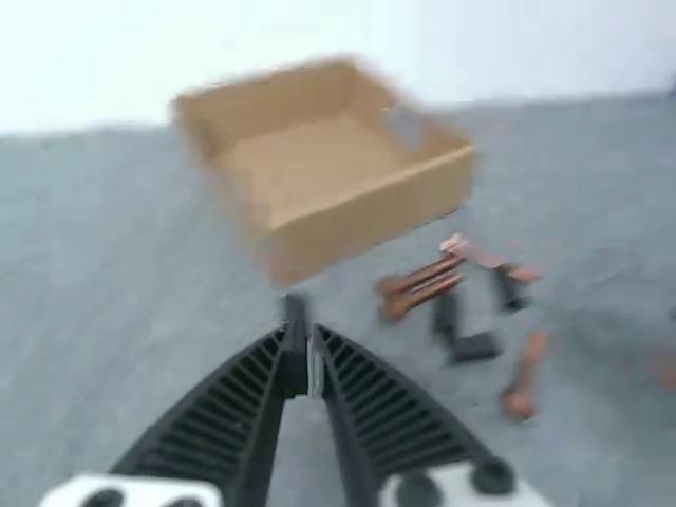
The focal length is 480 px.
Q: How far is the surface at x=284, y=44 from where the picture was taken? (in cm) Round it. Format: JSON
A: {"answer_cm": 47}
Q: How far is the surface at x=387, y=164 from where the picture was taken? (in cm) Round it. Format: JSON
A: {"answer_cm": 46}
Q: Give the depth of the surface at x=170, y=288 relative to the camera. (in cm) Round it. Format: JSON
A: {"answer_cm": 35}
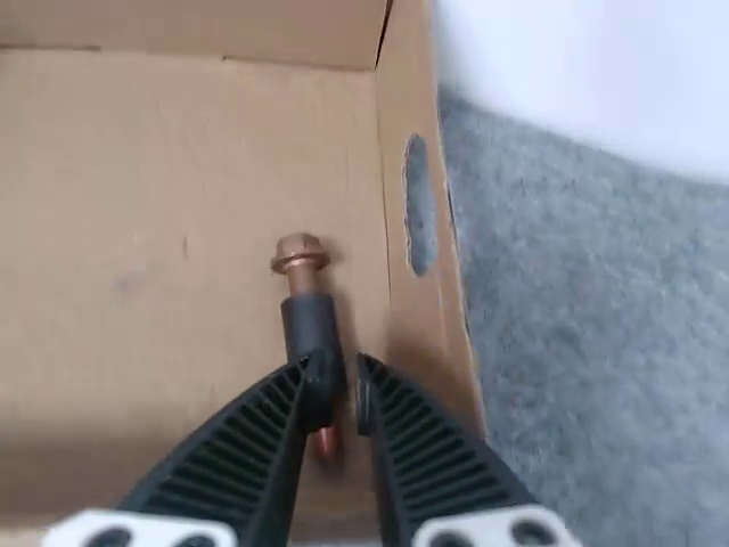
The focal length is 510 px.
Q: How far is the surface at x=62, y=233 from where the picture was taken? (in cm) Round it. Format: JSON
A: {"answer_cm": 17}
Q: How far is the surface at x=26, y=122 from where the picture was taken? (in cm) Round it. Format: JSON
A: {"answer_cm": 19}
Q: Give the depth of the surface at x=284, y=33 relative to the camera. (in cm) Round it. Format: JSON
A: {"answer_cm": 19}
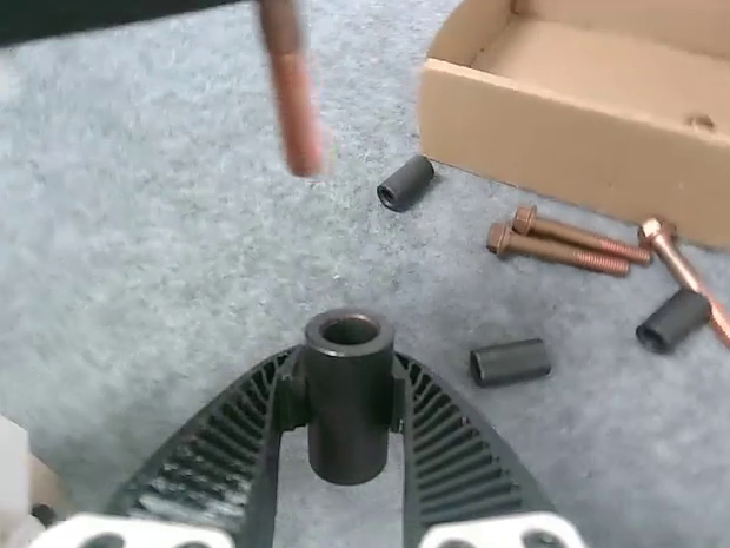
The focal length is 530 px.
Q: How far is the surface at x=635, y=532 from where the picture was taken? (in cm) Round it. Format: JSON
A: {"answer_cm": 22}
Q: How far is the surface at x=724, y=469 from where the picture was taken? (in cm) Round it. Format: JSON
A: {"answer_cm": 23}
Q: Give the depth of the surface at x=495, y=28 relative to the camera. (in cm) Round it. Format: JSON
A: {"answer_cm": 40}
